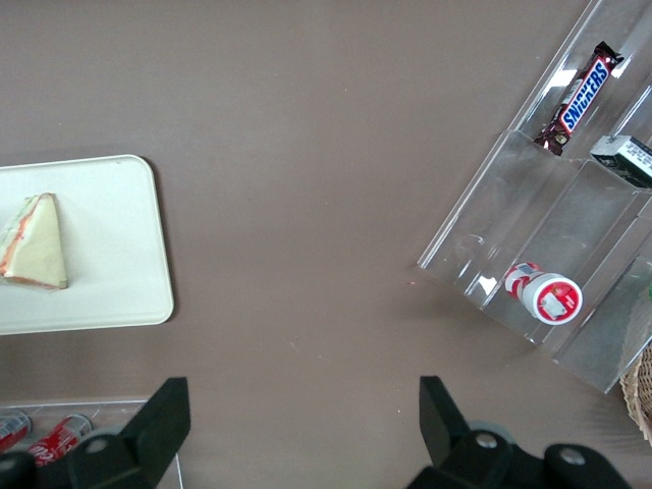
The distance from the camera to the surface at (x=228, y=264) is 61.5cm.
The camera sees the surface at (x=233, y=255) at a depth of 61.2cm.
Looking at the surface at (x=334, y=425) and the surface at (x=367, y=60), the camera sits closer to the surface at (x=367, y=60).
